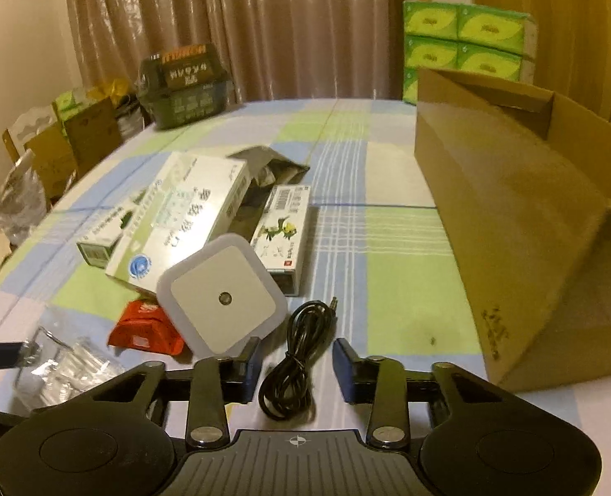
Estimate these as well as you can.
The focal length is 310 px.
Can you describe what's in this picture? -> A black gripper reaches over a table with a checked cloth, holding various boxes, a coiled cable, a rounded square white device and other small items, with a brown curtain behind.
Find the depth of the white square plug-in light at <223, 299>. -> Approx. 0.170 metres
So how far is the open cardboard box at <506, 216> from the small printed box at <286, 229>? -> Approx. 0.159 metres
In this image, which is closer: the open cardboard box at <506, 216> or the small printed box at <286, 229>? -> The open cardboard box
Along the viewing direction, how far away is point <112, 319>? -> Approx. 0.212 metres
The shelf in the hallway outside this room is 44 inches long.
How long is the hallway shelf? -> 44 inches.
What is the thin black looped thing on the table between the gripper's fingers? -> It's a coiled black cable.
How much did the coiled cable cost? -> Can't tell from the photo.
